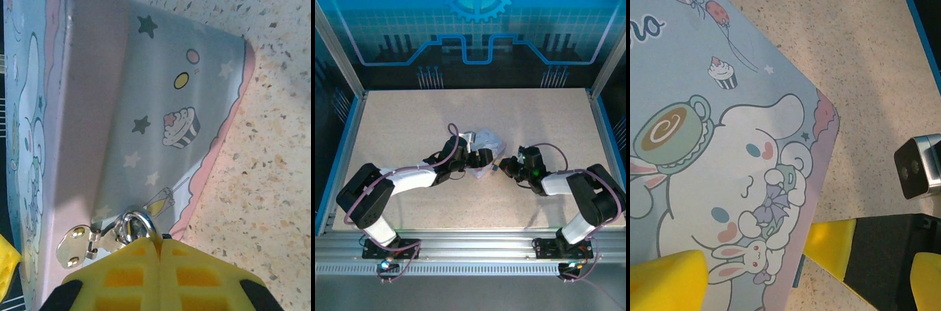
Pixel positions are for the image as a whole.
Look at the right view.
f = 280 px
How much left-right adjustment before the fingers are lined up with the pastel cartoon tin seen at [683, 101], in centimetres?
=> The left-right offset of the pastel cartoon tin seen at [683, 101] with respect to the end effector is 5.2 centimeters left.
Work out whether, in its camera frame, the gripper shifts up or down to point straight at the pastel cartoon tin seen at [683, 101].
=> In image space, the end effector points at the pastel cartoon tin seen at [683, 101] after moving up.
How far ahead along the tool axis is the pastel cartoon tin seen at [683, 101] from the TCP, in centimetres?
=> Only counting the approach direction, the pastel cartoon tin seen at [683, 101] is forward of the fingertip plane by 4.4 centimeters.
